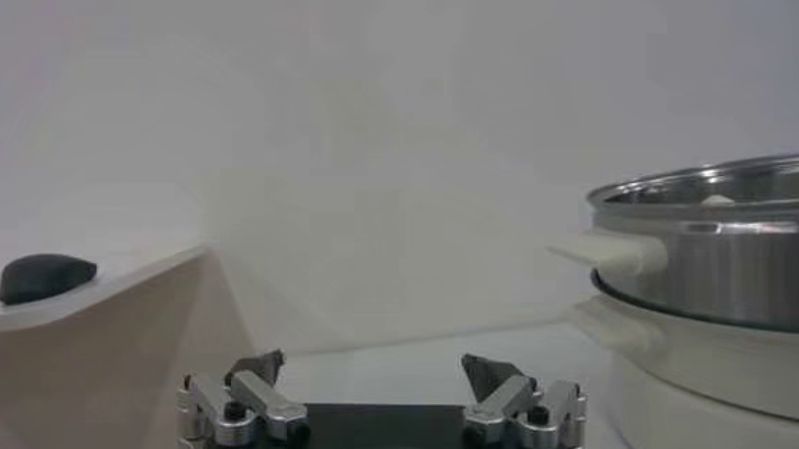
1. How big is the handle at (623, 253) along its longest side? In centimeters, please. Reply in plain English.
The longest side of the handle at (623, 253) is approximately 8 centimeters.
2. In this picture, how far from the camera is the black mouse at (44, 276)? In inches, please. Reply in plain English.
The estimated depth of the black mouse at (44, 276) from the camera is 18 inches.
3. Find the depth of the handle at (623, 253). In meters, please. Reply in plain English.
Relative to the camera, the handle at (623, 253) sits at a depth of 0.32 meters.
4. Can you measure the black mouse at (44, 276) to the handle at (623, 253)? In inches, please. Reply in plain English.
The black mouse at (44, 276) and the handle at (623, 253) sit about 21 inches from each other.
